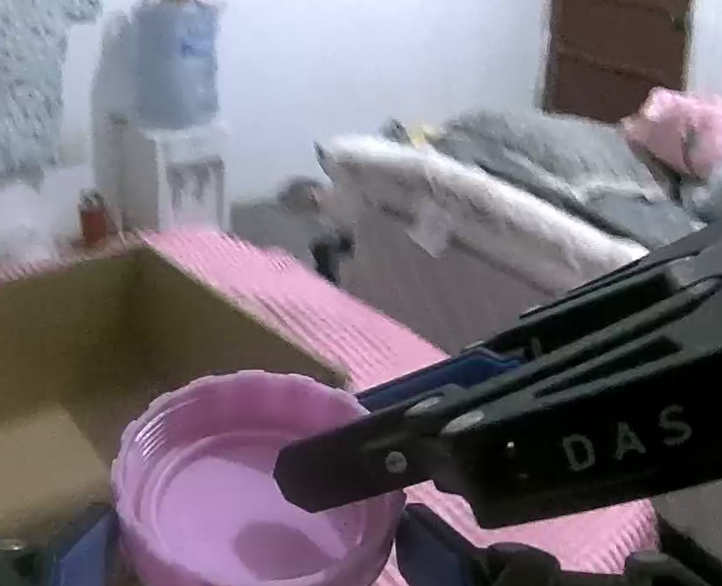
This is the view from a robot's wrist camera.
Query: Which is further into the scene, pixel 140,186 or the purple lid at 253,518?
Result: Pixel 140,186
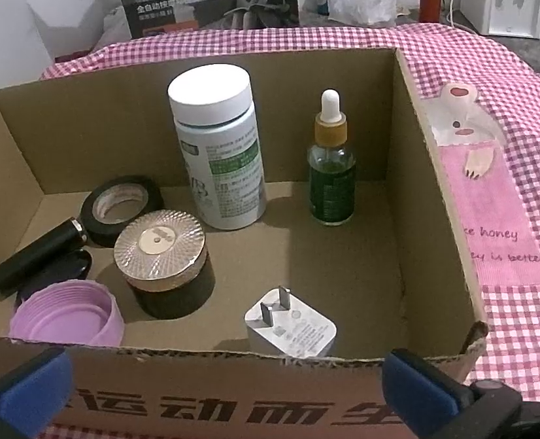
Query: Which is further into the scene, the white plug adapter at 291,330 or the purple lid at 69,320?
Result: The purple lid
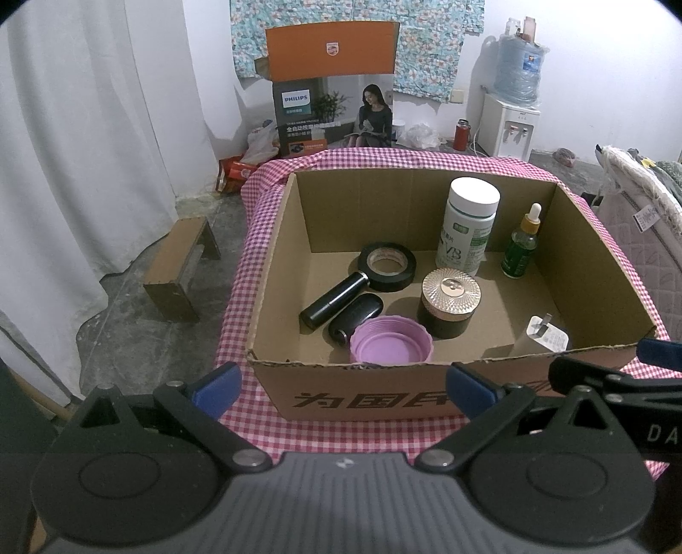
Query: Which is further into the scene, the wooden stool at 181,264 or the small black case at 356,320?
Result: The wooden stool
